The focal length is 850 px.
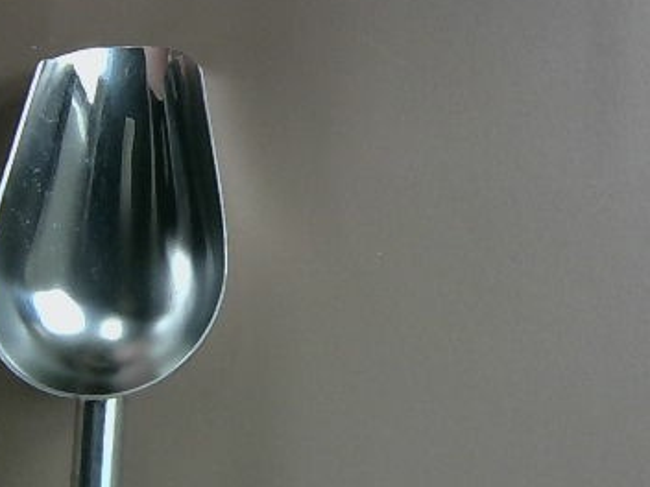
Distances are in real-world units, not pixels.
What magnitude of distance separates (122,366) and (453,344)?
0.449 ft

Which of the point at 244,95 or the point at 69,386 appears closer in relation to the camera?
the point at 69,386

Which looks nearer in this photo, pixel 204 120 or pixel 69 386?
pixel 69 386

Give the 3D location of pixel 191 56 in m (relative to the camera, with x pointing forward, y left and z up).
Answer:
(0.372, 0.059, 0.082)

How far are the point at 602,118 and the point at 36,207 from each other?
24.0 centimetres

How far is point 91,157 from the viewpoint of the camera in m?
0.357

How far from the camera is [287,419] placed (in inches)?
14.79

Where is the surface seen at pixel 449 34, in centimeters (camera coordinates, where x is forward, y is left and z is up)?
(36.3, -5.4, 9.1)

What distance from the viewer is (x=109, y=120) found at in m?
0.360

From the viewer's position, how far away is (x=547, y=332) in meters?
0.366

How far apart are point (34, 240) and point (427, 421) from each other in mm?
180

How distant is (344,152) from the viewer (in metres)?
0.369

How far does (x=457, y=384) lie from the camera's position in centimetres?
37.0

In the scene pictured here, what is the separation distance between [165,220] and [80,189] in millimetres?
37

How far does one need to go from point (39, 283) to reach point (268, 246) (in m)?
0.094

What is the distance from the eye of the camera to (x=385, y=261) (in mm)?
370

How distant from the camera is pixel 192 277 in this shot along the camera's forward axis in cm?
35.3

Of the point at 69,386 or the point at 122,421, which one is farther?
the point at 122,421

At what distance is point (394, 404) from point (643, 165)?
0.148m

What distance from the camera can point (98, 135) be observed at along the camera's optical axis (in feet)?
1.176

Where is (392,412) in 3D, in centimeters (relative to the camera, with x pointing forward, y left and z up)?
(37.2, -2.9, -7.2)
